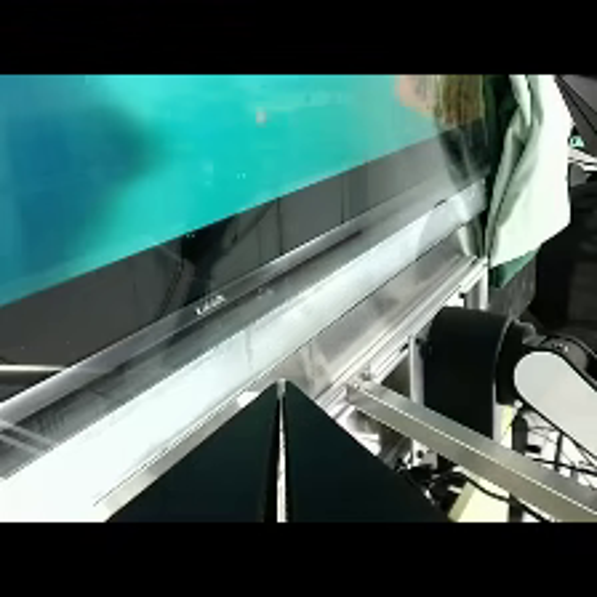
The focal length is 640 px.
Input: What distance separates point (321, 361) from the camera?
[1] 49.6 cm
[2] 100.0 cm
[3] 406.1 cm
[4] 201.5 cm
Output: [1] 49.6 cm
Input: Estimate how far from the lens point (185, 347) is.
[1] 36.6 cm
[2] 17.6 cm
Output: [1] 36.6 cm
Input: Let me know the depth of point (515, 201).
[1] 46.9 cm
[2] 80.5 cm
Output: [2] 80.5 cm
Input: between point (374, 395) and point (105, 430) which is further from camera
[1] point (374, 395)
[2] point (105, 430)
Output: [1] point (374, 395)
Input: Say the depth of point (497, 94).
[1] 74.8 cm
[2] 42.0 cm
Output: [1] 74.8 cm
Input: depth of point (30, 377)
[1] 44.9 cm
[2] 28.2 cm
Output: [2] 28.2 cm
